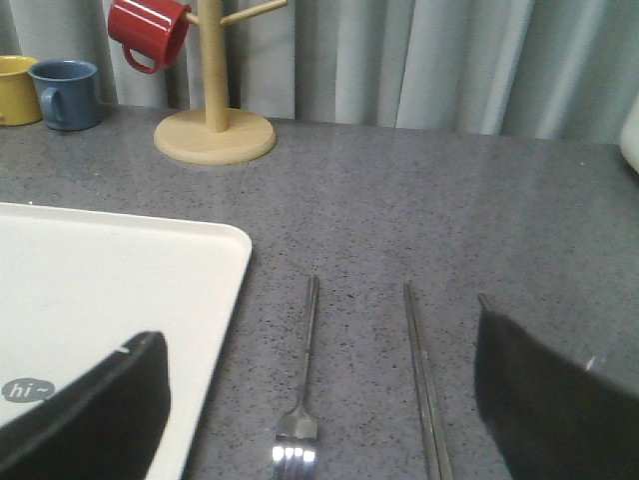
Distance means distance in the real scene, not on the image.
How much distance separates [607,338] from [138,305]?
359 mm

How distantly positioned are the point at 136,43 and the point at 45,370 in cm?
36.4

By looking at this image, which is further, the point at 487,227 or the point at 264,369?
the point at 487,227

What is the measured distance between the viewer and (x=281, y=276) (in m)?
0.416

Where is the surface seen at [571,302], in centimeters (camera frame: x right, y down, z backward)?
(21.2, 6.1, -41.1)

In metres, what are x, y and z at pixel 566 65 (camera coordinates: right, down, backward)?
(0.321, -0.208, -0.636)

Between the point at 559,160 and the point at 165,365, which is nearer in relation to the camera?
the point at 165,365

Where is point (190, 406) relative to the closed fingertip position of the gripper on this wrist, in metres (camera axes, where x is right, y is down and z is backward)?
(-0.082, 0.079, -0.192)

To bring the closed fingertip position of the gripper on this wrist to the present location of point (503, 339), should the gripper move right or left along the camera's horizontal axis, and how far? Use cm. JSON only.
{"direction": "right", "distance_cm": 3.6}

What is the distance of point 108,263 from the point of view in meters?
0.412

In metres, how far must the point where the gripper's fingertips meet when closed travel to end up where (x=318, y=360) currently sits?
0.237

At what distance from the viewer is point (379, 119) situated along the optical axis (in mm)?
705

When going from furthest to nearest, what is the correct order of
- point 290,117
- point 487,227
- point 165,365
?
1. point 290,117
2. point 487,227
3. point 165,365

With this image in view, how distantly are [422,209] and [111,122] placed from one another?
16.52 inches

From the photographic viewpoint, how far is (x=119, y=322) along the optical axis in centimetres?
36.1

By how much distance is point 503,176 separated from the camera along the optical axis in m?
0.590

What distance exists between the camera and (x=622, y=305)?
1.352 ft

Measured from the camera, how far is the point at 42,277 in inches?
15.50

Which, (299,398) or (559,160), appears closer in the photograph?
(299,398)

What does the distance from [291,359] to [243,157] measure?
0.303m

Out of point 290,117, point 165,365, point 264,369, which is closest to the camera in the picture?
point 165,365

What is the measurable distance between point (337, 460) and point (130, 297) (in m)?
0.200

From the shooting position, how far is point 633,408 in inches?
2.99

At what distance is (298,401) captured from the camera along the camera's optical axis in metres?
0.317

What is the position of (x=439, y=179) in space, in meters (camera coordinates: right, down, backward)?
(0.144, -0.057, -0.574)

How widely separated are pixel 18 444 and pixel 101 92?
718mm

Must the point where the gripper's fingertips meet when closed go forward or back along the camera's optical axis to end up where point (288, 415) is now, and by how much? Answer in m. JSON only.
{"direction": "forward", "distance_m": 0.192}
